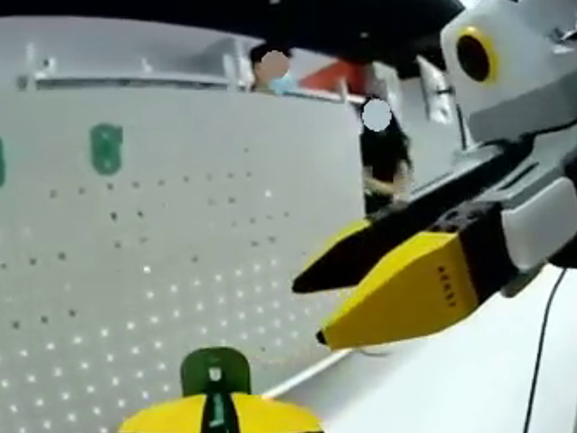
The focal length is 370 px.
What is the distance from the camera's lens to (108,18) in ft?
8.148

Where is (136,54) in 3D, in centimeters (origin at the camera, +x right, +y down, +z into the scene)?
(-121.8, -137.7, 268.0)

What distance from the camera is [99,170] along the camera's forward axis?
28.2cm

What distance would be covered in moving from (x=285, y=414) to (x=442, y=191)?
0.126 metres

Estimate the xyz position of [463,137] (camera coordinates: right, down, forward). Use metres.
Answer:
(1.078, -0.465, 2.023)

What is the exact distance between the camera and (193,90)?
0.346 m

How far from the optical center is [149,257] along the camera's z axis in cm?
31.8

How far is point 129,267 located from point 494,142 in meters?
0.296

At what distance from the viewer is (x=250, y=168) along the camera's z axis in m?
0.399

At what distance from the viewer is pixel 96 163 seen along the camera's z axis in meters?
0.280

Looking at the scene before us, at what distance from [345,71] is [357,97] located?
0.662 metres

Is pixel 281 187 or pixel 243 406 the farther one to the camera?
pixel 281 187

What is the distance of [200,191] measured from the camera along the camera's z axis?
1.163 ft

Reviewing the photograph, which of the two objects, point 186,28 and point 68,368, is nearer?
point 68,368

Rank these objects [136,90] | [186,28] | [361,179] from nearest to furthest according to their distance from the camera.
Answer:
[136,90] < [361,179] < [186,28]

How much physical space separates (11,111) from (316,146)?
0.358 meters

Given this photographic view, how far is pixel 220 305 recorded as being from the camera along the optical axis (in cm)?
37.6
